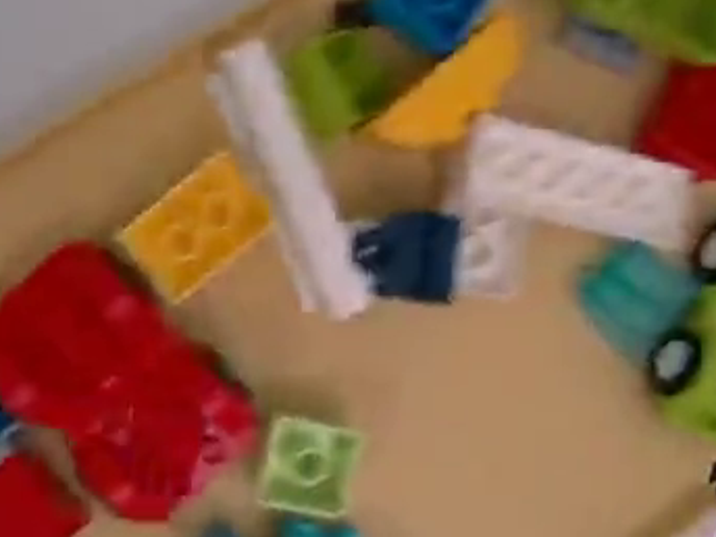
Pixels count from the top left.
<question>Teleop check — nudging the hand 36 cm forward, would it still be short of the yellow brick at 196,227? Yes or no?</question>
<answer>No</answer>
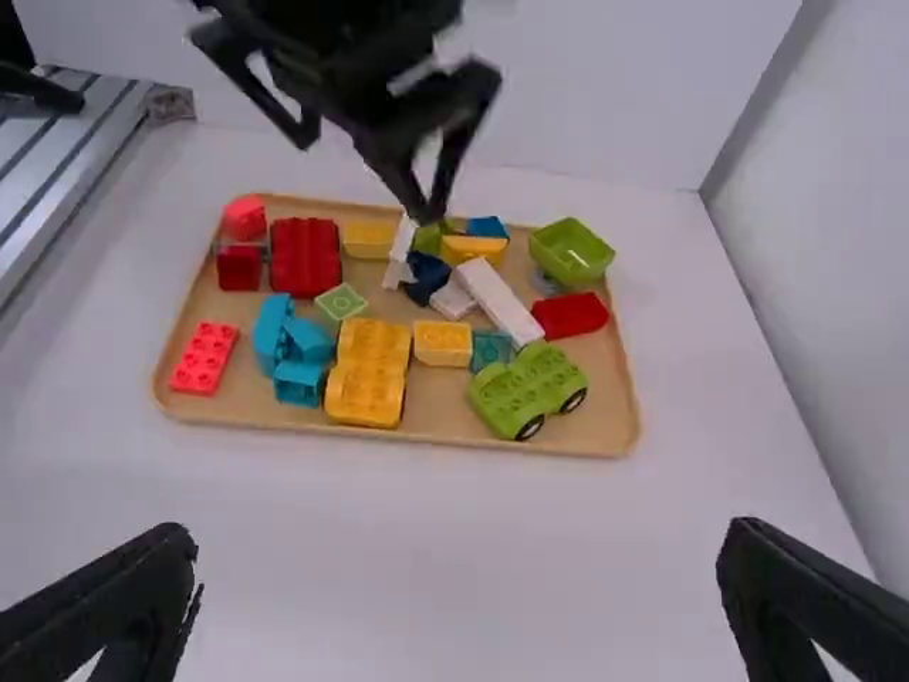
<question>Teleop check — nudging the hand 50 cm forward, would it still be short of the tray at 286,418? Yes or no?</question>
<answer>No</answer>
